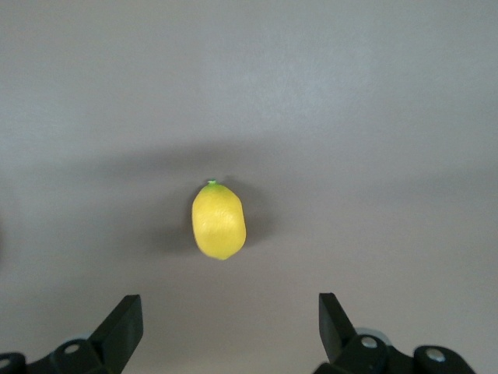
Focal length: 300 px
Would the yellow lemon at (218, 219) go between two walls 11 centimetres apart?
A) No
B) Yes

B) Yes

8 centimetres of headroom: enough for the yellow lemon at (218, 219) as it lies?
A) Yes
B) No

A) Yes

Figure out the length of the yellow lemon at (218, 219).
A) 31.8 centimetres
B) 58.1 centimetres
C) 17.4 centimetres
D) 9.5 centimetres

D) 9.5 centimetres

